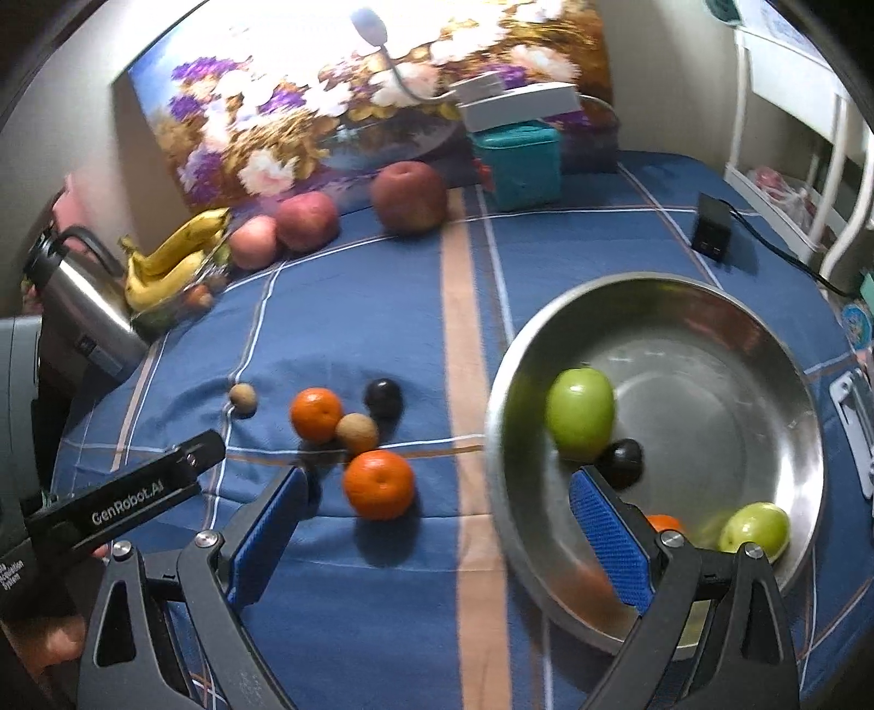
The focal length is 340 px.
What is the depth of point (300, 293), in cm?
31.3
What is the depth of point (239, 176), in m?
0.330
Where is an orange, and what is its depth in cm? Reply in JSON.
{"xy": [377, 479], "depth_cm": 16.6}
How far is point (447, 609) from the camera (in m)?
0.148
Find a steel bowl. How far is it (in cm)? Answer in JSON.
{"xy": [714, 400], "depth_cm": 16.7}
